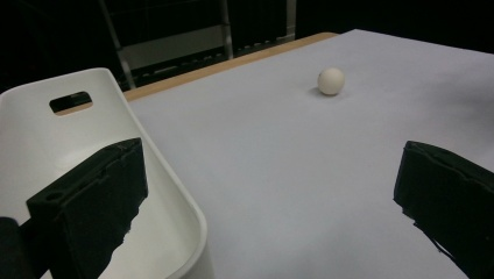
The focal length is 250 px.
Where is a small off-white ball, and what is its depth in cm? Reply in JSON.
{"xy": [331, 77], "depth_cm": 37.1}
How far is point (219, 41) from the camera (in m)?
1.888
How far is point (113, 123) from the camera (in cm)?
31.5
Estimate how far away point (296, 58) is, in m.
0.526
